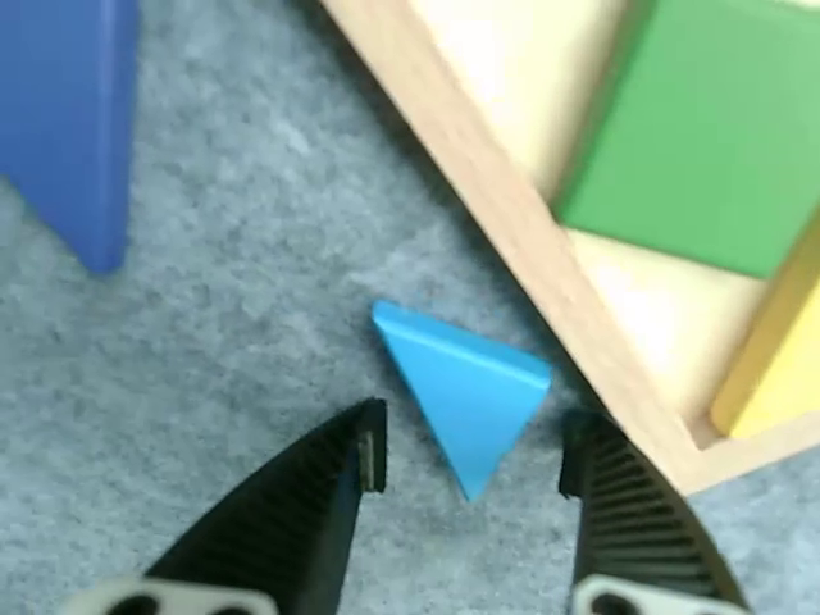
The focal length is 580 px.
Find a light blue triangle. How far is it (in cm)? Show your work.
Position in the image: (468, 386)
Edges: (418, 404), (519, 350)
Size in pixels = √((519 - 418)² + (404 - 350)²) = 115 px
True size ≈ 2.1 cm
Distance from the camera = focal length · true size / size in pixels = 580 · 2.1 / 115 = 10.6 cm
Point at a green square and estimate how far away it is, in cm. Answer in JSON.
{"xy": [698, 154], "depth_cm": 7.9}
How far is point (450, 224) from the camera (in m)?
0.097
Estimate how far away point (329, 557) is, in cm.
8.9
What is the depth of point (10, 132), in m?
0.083
